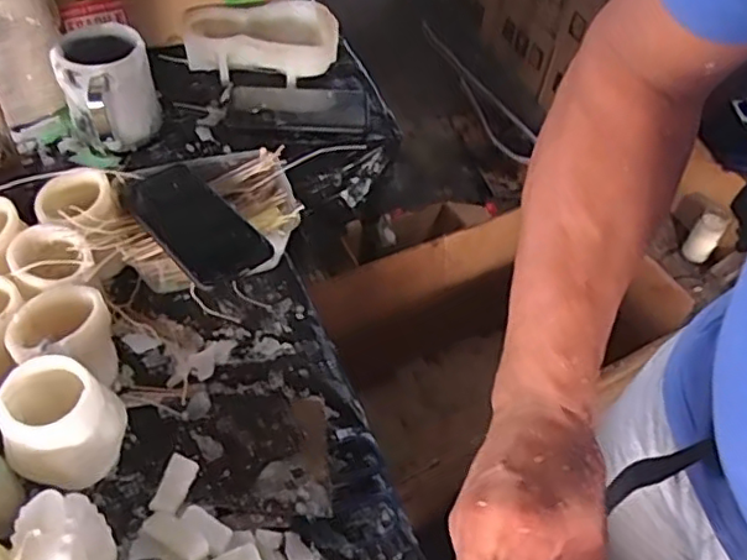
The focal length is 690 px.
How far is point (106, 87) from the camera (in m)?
0.668
